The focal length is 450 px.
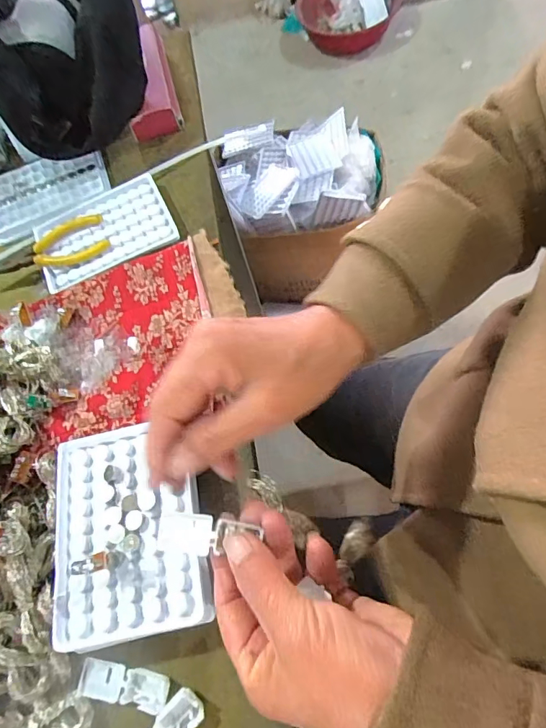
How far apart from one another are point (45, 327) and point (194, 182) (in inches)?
8.02

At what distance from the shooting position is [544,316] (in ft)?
0.74

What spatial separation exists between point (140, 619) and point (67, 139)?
0.44 metres

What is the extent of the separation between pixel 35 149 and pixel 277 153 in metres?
0.66

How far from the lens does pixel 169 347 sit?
369 millimetres

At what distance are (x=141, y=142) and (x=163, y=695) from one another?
496 millimetres

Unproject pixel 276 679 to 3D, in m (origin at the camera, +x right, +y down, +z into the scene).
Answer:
(0.002, 0.145, 0.208)

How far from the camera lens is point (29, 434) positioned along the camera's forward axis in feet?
1.08

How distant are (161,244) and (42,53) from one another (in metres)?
0.21

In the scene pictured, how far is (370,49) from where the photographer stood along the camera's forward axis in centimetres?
155.2

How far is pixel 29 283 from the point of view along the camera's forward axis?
444 mm

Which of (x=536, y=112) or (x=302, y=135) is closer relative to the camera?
(x=536, y=112)

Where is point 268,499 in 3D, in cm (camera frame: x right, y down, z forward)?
(-0.3, 8.8, 29.5)

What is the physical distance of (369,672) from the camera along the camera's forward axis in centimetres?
18.9

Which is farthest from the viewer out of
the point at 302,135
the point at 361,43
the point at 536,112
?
the point at 361,43

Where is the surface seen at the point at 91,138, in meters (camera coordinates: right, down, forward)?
(-0.187, -0.231, 0.466)

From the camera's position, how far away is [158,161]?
49.2 centimetres

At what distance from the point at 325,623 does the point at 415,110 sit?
5.501 ft

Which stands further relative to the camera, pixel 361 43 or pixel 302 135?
pixel 361 43

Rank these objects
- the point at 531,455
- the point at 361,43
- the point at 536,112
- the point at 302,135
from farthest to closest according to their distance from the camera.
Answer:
the point at 361,43, the point at 302,135, the point at 536,112, the point at 531,455

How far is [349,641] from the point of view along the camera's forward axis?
0.646 feet

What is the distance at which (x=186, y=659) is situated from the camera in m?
0.28

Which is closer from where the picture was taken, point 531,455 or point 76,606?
point 531,455
